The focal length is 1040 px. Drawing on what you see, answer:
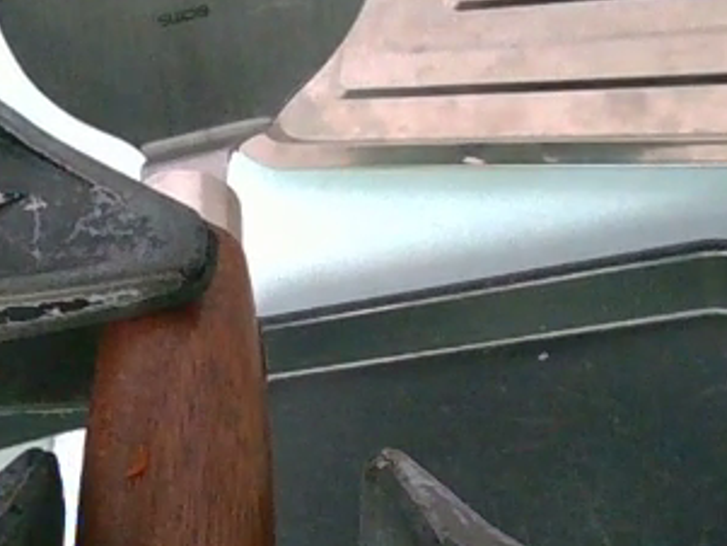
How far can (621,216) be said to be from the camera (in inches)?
15.93

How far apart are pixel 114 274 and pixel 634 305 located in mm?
272

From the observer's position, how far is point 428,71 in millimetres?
467

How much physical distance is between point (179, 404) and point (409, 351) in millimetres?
281

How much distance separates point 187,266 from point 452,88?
1.092 feet

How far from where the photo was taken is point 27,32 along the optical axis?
0.204 metres

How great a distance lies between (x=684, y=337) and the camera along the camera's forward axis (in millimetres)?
374

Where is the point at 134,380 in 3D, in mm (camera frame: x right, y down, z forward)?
(-30, 14, 132)

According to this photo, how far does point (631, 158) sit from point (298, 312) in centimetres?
14.0

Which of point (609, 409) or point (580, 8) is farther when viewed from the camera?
point (580, 8)

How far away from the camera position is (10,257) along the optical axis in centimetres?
14.5

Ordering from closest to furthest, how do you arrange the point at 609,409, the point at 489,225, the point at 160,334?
the point at 160,334 < the point at 609,409 < the point at 489,225

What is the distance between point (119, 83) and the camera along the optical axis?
20.1cm

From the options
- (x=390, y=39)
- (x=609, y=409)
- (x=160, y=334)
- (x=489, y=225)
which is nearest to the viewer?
(x=160, y=334)

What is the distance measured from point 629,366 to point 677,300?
0.090 feet

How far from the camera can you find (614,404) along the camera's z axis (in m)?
0.372

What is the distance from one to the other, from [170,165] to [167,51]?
0.032 m

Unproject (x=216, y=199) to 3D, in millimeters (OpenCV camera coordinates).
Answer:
(-24, -12, 167)

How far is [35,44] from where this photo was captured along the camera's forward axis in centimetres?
20.4

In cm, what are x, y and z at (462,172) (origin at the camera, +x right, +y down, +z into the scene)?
(3.8, -4.0, 43.9)

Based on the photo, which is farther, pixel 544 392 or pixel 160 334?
pixel 544 392

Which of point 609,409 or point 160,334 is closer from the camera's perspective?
point 160,334

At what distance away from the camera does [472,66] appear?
45.9 cm
